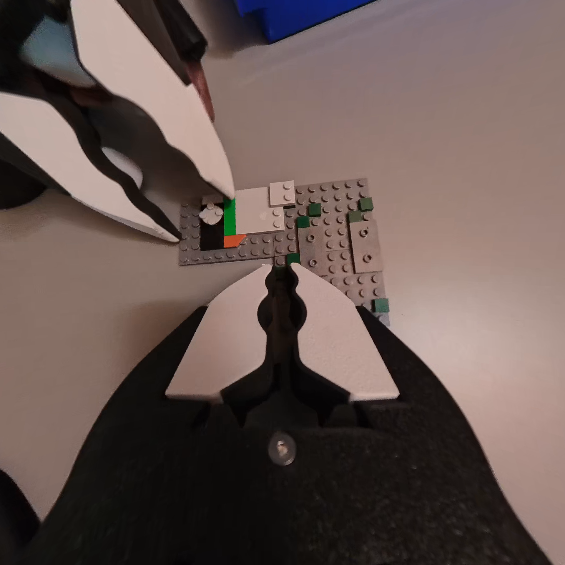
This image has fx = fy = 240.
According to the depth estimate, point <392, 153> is 162 millimeters from the camera.
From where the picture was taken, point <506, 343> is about 131 millimeters away.
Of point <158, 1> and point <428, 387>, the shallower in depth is point <428, 387>.
